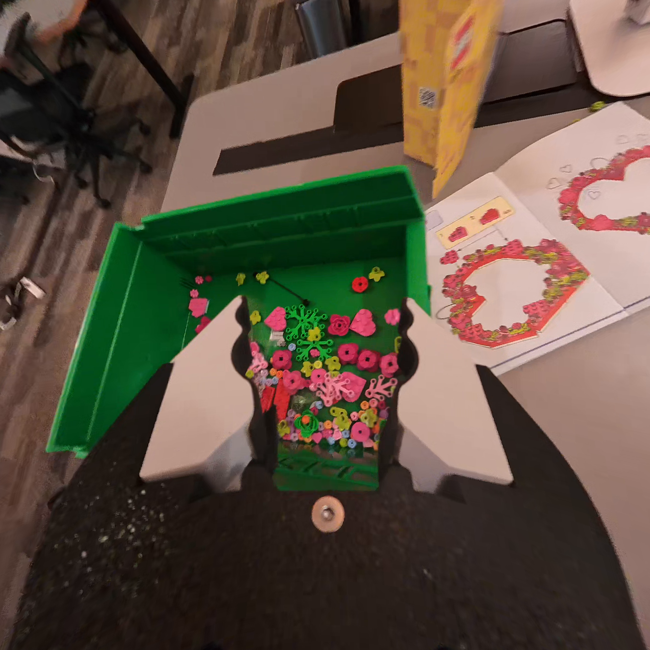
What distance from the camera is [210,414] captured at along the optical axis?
0.072 m

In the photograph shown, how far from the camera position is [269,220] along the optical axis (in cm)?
24.3

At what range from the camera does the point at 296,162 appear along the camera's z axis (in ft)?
1.183

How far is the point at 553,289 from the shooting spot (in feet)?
0.741

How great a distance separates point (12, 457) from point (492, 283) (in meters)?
2.414

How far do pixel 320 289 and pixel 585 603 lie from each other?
269 millimetres

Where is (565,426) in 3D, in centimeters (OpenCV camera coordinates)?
(17.8, 7.5, 20.3)

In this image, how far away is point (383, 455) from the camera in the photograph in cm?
21.2

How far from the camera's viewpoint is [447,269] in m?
0.259

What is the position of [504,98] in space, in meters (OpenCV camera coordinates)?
(0.193, -0.243, 0.293)

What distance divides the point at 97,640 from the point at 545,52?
0.497m

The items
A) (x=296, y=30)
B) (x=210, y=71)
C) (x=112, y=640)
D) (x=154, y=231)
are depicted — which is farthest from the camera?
(x=210, y=71)

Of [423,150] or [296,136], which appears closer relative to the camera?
[423,150]

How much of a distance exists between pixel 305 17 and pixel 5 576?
307.0cm

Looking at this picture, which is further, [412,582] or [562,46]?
[562,46]

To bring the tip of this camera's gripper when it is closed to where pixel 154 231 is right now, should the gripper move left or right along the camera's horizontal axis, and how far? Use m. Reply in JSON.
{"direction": "left", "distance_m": 0.172}

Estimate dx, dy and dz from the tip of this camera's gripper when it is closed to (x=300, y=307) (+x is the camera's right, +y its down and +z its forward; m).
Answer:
(-0.027, -0.004, 0.140)

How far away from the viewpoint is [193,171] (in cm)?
42.2

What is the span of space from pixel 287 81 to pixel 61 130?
79.03 inches

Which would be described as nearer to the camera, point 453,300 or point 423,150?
point 453,300

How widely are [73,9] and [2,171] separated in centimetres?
199.7

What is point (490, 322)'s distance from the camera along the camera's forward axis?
0.234 metres

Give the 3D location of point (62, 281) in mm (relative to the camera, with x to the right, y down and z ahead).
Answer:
(-1764, -292, 1830)

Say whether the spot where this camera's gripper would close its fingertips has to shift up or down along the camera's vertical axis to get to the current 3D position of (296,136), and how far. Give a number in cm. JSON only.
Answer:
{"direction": "up", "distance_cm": 24.3}

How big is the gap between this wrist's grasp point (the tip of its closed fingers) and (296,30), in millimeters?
2493

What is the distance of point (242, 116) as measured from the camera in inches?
16.60

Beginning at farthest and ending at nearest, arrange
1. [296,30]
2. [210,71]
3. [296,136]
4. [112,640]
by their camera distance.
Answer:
[210,71], [296,30], [296,136], [112,640]
